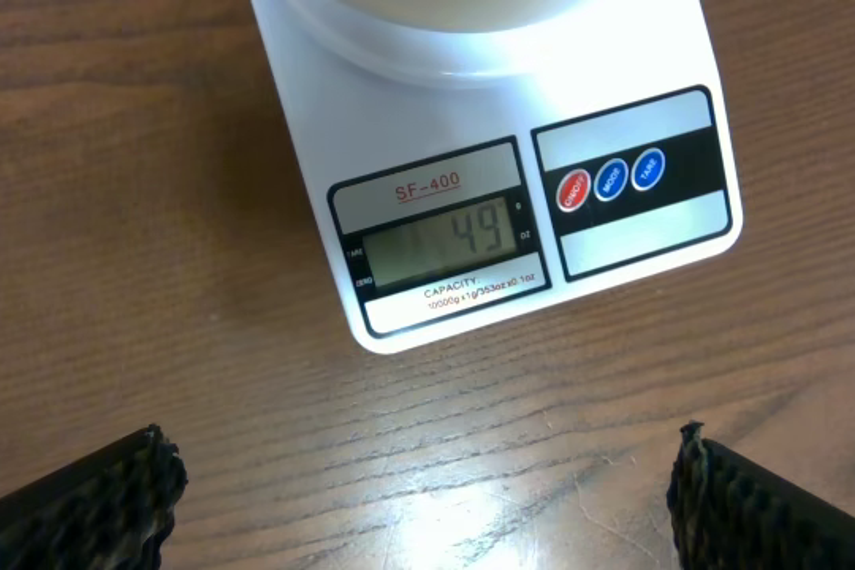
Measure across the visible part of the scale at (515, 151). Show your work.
Physical size ~ 14.7 cm
Opposite edges: (305, 181), (715, 64)
Size in the image = sqrt((715 - 305)**2 + (181 - 64)**2) = 426 px
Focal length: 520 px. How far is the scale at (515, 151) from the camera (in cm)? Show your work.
Distance from the camera = focal length * physical size / size in the image = 520 * 14.7 / 426 = 17.9 cm
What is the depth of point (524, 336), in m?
0.20
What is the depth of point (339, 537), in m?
0.19
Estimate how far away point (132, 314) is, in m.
0.18
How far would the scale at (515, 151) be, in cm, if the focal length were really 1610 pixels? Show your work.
Distance from the camera = focal length * physical size / size in the image = 1610 * 14.7 / 426 = 55.6 cm
